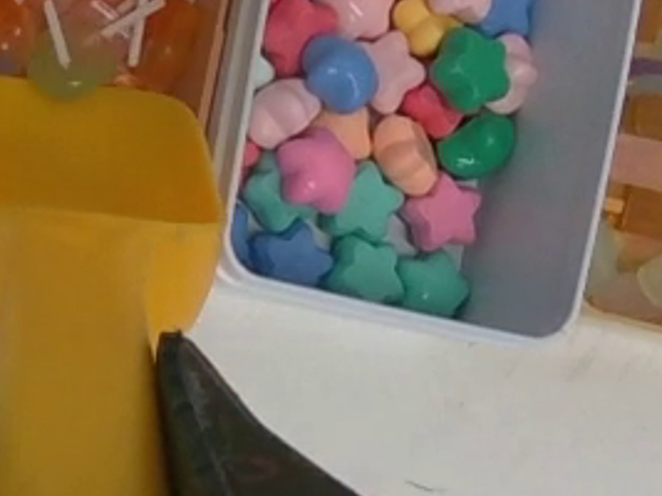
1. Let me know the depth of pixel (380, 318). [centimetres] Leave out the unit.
27.2
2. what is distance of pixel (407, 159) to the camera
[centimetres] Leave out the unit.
31.6
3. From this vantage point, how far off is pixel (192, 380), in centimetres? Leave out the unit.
12.3
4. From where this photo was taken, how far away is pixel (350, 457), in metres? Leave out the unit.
0.332
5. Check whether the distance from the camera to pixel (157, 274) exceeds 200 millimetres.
no
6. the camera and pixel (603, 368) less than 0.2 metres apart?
no
